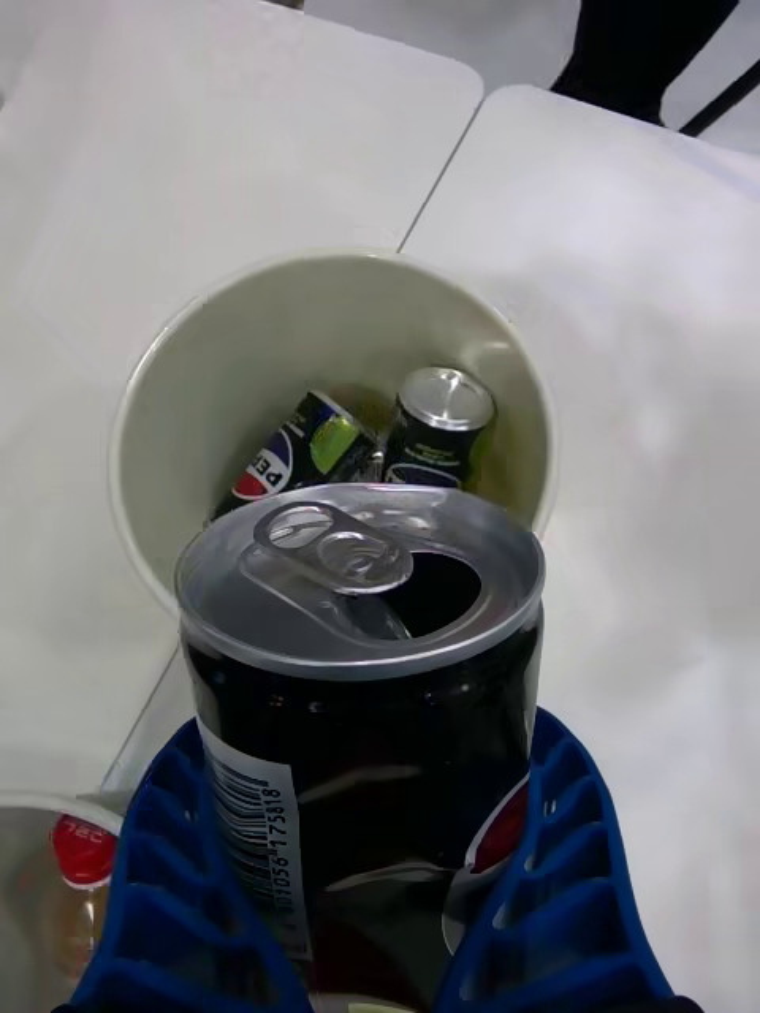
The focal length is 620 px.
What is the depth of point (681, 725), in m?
0.457
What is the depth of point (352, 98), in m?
0.616
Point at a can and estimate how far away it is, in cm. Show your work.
Position in the image: (436, 423)
Opposite edges: (395, 419), (475, 437)
Size in pixels = sqrt((475 - 395)^2 + (437 - 419)^2) = 82 px
True size ≈ 4.3 cm
Distance from the camera = focal length * true size / size in pixels = 620 * 4.3 / 82 = 32.5 cm
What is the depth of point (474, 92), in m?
0.611
